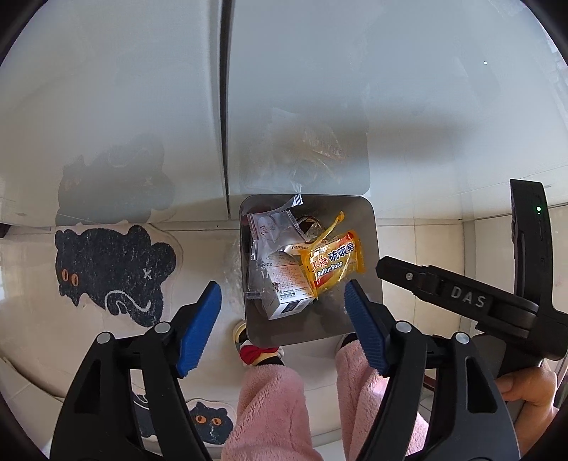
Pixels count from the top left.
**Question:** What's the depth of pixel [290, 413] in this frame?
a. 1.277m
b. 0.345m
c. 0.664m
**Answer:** b

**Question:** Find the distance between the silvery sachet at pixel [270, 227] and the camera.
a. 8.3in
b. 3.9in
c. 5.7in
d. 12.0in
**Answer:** d

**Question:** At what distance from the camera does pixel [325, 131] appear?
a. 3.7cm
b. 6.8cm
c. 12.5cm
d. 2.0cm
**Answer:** c

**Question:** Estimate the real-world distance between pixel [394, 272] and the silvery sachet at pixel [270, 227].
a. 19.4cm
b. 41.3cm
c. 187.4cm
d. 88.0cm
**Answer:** a

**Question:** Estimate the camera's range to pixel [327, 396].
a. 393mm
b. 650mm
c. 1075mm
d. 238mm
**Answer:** b

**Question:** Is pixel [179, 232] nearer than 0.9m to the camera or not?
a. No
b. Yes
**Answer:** b

